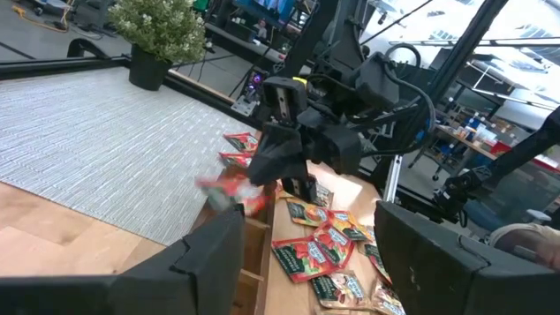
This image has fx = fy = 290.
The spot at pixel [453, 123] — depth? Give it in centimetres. approx. 426.3 centimetres
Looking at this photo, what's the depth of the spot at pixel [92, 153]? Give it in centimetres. approx. 36.3 centimetres
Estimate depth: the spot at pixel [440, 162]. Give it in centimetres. approx. 419.3 centimetres
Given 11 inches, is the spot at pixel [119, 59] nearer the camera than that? no
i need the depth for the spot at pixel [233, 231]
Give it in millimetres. approx. 86 millimetres
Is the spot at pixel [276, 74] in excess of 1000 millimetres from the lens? no
